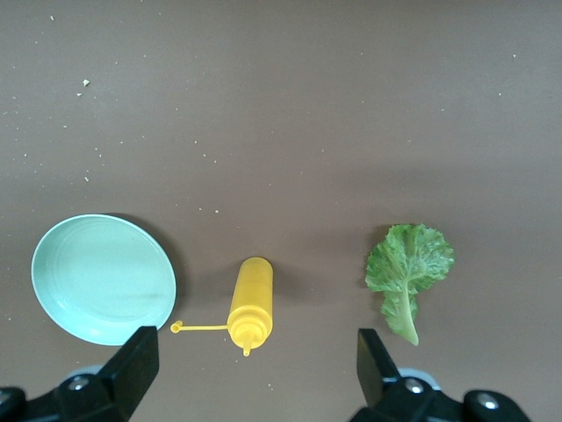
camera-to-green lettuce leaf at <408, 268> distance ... 18.1 inches
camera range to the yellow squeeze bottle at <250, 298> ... 14.5 inches
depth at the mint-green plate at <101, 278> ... 19.1 inches
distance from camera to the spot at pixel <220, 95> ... 16.6 inches
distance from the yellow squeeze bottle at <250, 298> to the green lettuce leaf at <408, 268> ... 8.9 inches
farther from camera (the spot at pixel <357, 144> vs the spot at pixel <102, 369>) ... the spot at pixel <357, 144>
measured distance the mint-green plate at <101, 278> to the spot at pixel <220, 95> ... 12.1 inches
